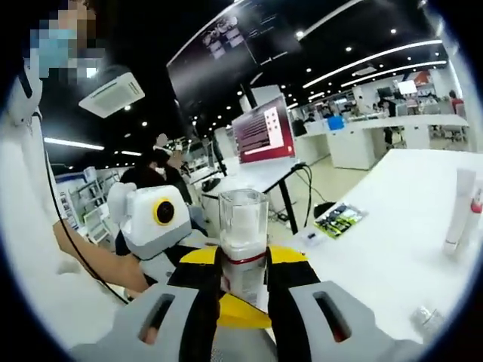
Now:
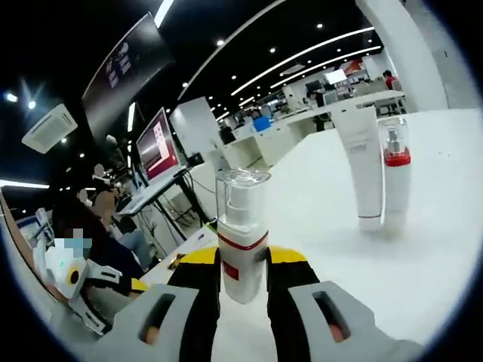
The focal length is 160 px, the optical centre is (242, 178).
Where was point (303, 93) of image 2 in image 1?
[373, 98]
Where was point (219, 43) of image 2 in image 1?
[298, 33]
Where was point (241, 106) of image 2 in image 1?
[310, 100]
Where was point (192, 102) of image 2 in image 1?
[264, 88]
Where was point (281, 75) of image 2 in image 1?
[353, 75]
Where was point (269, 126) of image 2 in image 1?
[342, 127]
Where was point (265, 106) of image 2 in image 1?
[333, 104]
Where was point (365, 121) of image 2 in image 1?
moved
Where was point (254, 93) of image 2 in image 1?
[325, 89]
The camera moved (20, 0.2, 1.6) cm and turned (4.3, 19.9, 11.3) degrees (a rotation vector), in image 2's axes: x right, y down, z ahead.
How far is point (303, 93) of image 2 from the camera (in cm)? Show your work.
Match in image 1: (373, 98)
Lens distortion: too large to triangulate
Estimated depth: about 534.4 cm
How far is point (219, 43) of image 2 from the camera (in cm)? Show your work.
Match in image 1: (298, 33)
Lens distortion: too large to triangulate
Estimated depth: about 210.4 cm
